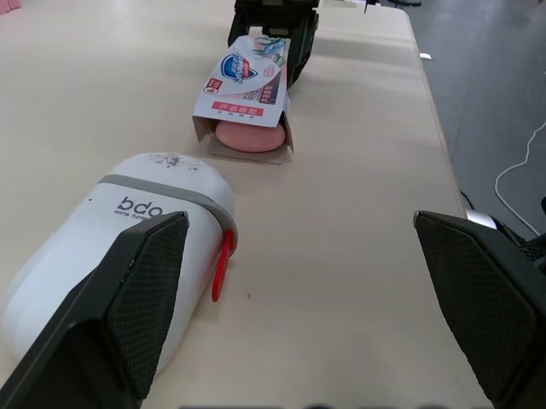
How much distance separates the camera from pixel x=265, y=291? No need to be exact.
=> Approx. 151 millimetres.
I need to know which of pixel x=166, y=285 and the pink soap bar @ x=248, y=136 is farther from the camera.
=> The pink soap bar @ x=248, y=136.
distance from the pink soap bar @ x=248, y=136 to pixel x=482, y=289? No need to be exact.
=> Approx. 181 millimetres.
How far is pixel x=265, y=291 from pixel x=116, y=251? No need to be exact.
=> Approx. 92 millimetres.
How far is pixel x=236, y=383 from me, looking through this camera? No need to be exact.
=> Approx. 118 millimetres.
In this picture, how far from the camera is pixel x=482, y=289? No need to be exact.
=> Approx. 70 millimetres.
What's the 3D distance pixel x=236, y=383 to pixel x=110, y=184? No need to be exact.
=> Approx. 101 millimetres.
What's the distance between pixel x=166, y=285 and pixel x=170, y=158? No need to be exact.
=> Approx. 100 millimetres.
